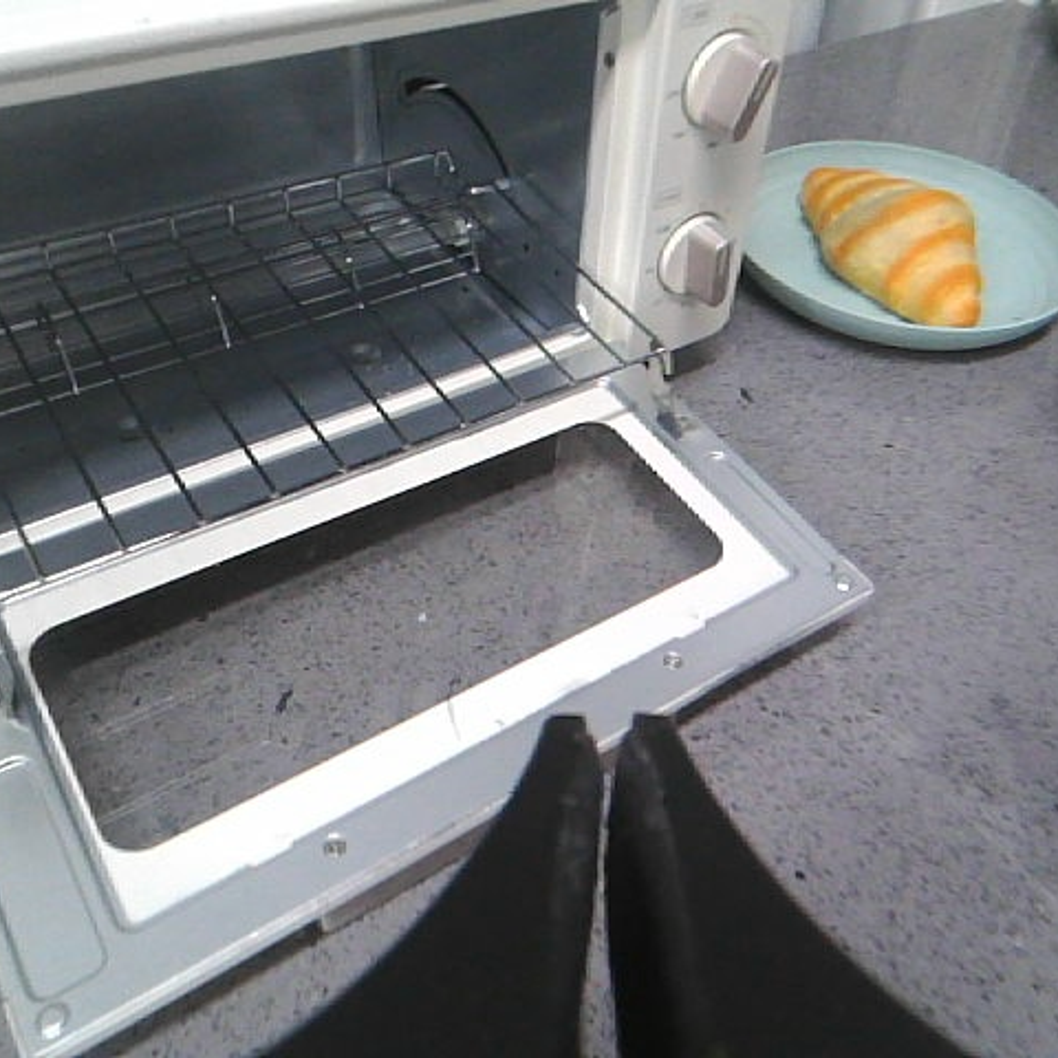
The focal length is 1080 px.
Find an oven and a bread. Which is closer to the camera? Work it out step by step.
Oven: pixel (305, 298), depth: about 47.7 cm
Bread: pixel (898, 236), depth: about 56.5 cm
Comparison: 47.7 < 56.5
Closer: oven
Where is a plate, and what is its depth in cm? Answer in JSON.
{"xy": [1034, 258], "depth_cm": 62.1}
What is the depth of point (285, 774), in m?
0.351
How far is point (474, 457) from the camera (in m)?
0.418
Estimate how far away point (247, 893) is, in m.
0.289
